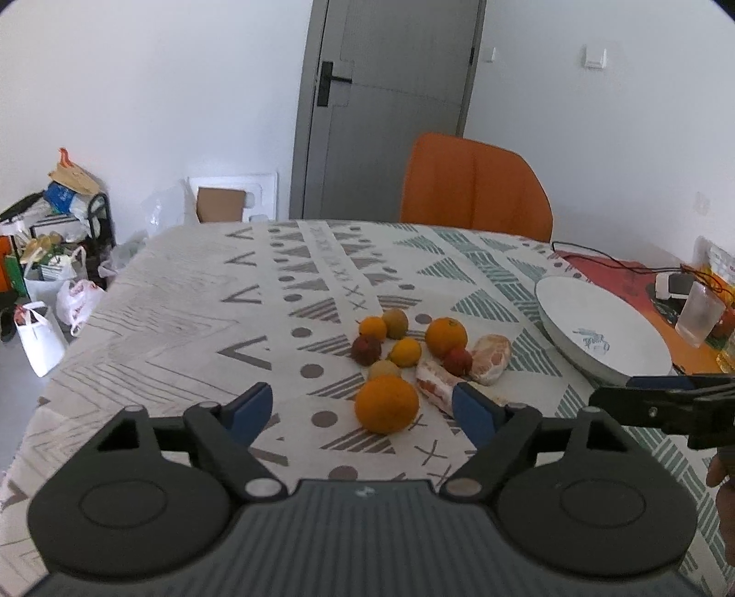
Identify the one closer to the camera: point (298,329) or point (341,243).
(1) point (298,329)
(2) point (341,243)
(1) point (298,329)
Could you check if point (375,200) is closer to the camera than 1 m?
(1) No
(2) Yes
(1) No
So how far away from us is point (516,91) in this picture?
(1) 1.196 m
(2) 1.918 m
(3) 3.076 m
(1) 1.196 m
